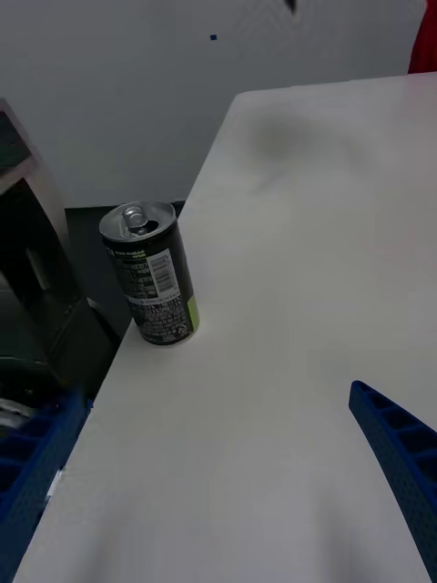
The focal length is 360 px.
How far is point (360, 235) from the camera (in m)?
0.376
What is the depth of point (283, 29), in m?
1.290
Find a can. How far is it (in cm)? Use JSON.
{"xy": [150, 273], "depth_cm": 23.7}
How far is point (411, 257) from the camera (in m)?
0.342
